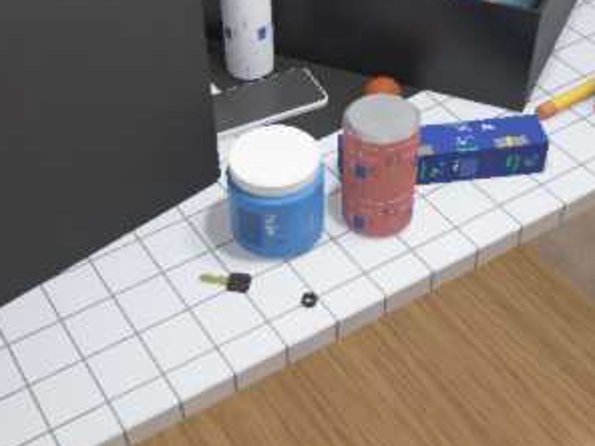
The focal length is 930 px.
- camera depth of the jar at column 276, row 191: 0.795 metres
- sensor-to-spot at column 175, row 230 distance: 0.887 metres
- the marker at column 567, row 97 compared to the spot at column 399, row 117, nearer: The spot at column 399, row 117
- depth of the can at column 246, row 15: 0.981 metres
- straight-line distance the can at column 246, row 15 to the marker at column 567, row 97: 0.342 metres
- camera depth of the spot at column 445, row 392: 1.591 metres
